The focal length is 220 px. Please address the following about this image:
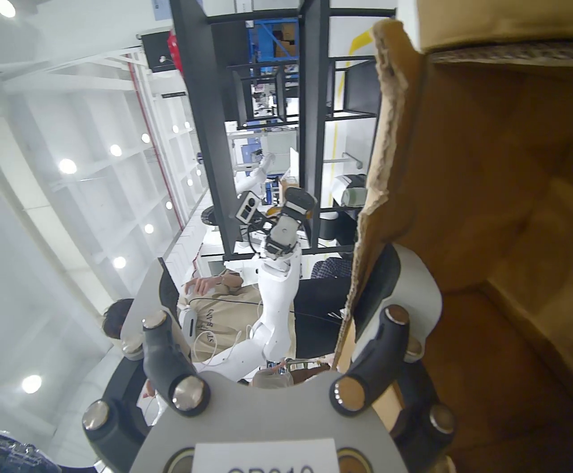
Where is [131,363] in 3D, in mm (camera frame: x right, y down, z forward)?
(-53, 44, 75)

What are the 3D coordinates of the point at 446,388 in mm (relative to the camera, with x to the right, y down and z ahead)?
(142, 129, 176)

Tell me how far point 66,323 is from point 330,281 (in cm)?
410.7

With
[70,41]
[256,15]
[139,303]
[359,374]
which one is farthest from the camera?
[70,41]

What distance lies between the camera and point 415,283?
7.8 cm

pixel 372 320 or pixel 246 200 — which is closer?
pixel 372 320

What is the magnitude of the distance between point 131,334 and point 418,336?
0.342 ft

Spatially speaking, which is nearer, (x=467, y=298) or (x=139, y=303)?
(x=139, y=303)

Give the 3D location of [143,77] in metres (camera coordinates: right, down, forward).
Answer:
(-2.551, -2.964, 3.738)

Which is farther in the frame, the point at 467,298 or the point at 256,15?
the point at 256,15

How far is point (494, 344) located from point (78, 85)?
4.982 meters

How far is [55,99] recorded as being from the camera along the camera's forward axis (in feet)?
9.005

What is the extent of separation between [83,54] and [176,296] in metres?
4.205

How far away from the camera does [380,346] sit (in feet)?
0.217

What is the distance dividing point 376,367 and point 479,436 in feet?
0.621

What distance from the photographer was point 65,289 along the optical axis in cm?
307.1

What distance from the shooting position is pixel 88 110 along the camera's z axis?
322.1 centimetres

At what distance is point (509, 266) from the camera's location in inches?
8.36

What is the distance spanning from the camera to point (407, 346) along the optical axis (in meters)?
0.068

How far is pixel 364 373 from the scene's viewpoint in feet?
0.202

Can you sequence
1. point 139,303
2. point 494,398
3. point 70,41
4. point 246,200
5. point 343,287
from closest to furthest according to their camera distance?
1. point 139,303
2. point 494,398
3. point 246,200
4. point 343,287
5. point 70,41

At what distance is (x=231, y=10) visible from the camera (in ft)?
8.804

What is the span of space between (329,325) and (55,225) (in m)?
3.754
